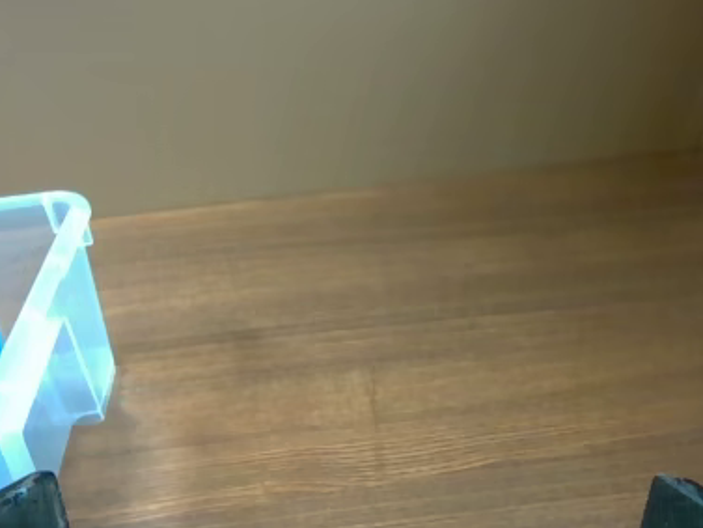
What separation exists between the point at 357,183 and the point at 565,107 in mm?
247

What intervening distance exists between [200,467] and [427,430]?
0.488 ft

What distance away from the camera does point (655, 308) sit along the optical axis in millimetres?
483

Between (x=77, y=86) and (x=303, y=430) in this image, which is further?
(x=77, y=86)

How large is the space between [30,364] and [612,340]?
1.280ft

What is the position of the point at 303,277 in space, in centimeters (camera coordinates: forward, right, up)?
(54.9, -4.3, -1.2)

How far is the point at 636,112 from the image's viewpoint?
68.3cm

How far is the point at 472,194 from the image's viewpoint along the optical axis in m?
0.653

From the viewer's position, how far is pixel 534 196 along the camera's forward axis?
0.646m

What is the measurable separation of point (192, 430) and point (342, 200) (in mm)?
325

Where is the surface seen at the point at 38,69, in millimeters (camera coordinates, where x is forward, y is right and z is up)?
(570, -289, 179)

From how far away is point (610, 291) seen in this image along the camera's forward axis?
0.505 m

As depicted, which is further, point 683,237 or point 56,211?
point 683,237

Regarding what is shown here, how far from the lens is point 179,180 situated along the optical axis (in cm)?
65.2

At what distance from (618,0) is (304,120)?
1.116ft

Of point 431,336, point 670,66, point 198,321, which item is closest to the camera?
point 431,336

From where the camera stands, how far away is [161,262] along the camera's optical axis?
584mm

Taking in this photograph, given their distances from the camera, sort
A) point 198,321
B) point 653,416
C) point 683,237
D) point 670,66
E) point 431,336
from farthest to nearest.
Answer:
point 670,66, point 683,237, point 198,321, point 431,336, point 653,416

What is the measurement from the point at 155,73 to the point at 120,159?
0.327ft

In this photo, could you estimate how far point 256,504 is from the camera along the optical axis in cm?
35.9

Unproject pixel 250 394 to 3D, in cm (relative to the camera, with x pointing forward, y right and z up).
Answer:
(43.3, -7.2, -9.4)

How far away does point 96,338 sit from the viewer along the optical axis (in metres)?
0.426
